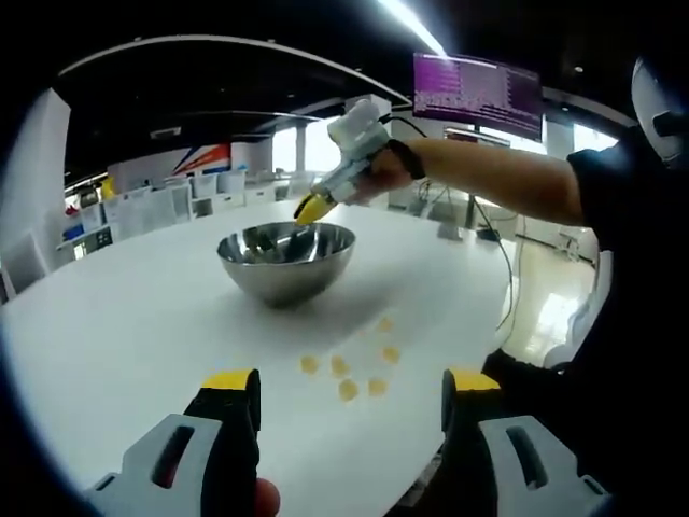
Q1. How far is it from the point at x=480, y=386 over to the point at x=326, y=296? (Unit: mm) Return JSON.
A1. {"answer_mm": 276}

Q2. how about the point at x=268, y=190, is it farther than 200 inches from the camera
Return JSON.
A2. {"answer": false}

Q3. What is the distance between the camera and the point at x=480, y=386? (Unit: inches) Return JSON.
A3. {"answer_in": 3.2}

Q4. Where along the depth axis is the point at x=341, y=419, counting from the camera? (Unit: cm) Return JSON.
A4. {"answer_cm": 15.8}

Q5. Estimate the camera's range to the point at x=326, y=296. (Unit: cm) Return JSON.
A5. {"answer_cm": 33.9}

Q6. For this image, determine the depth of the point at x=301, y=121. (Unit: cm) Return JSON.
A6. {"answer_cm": 537.4}

